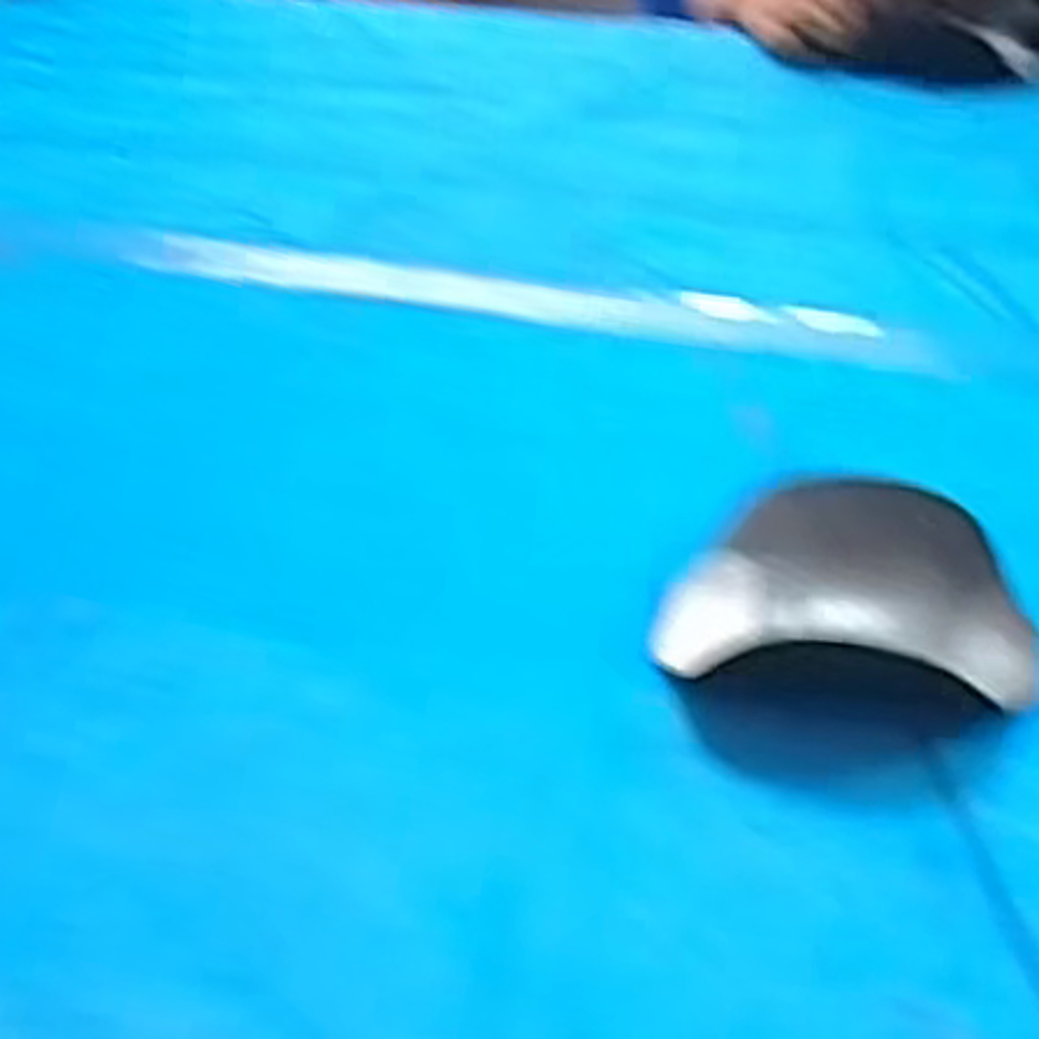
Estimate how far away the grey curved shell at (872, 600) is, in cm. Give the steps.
Opposite edges: (655, 614), (1038, 654)
Actual size ~ 15.0 cm
Size in the image = sqrt((1038 - 655)**2 + (654 - 614)**2) = 385 px
Focal length ~ 1590 px
Depth = focal length * actual size / size in the image = 1590 * 15.0 / 385 = 61.9 cm
